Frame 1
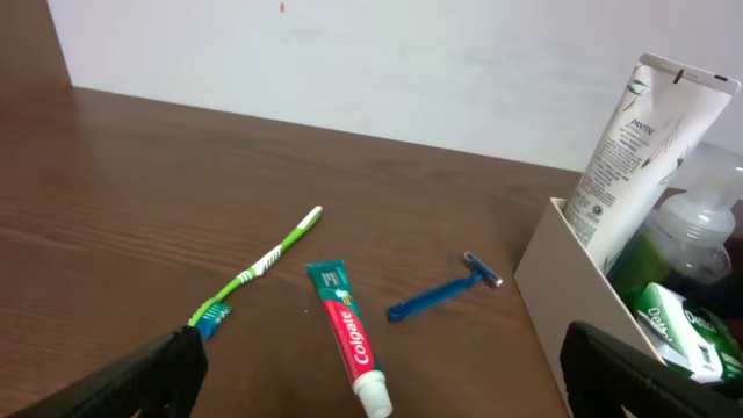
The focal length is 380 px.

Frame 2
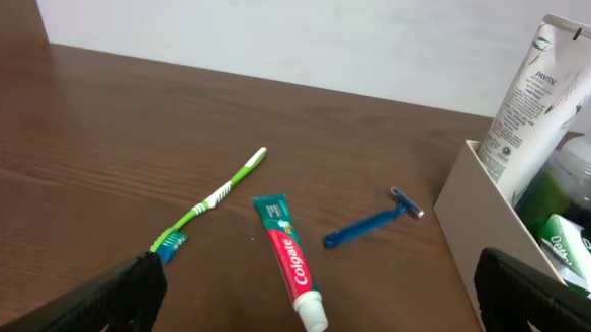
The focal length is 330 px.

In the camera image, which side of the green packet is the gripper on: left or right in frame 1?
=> left
